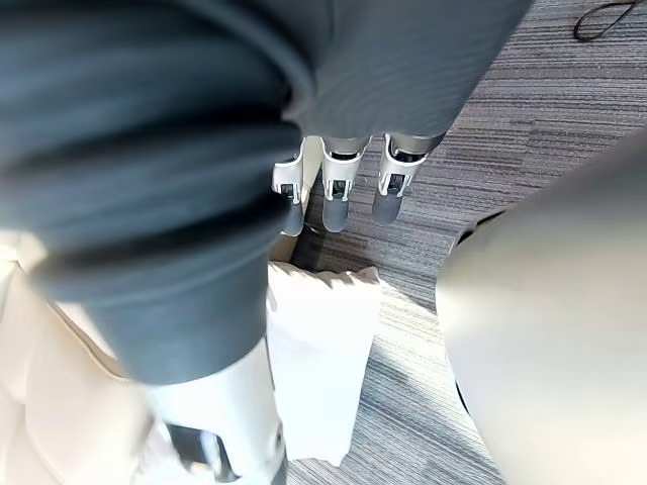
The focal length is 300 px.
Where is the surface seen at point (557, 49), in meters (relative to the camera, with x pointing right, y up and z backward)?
(0.459, 0.390, -0.571)

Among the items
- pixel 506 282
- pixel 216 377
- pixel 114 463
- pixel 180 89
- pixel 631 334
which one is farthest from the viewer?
pixel 114 463

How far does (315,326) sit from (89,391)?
0.410 m

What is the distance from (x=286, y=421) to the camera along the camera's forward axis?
0.523 m

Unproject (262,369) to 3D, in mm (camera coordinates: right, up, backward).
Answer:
(-13, -27, -73)

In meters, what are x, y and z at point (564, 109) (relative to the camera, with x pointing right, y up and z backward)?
(0.460, 0.268, -0.561)

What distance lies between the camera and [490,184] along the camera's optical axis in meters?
0.611

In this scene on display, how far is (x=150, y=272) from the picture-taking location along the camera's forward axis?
0.049 m

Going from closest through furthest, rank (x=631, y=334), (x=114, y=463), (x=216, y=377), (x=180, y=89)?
(x=180, y=89), (x=216, y=377), (x=631, y=334), (x=114, y=463)

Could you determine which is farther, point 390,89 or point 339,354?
point 339,354

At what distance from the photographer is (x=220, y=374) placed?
0.064 metres

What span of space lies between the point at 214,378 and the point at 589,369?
0.112m

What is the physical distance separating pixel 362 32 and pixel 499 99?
0.723 meters

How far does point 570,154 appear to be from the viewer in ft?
1.811

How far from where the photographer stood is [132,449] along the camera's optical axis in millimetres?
506

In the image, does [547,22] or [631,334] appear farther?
[547,22]

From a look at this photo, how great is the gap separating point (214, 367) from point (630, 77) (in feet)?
2.613

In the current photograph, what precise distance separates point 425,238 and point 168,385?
0.662 meters

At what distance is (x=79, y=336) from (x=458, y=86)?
73.3 cm

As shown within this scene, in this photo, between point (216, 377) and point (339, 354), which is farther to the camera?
point (339, 354)

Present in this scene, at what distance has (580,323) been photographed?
0.321 ft

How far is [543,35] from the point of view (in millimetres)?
584

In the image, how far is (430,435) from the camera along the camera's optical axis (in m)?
0.619
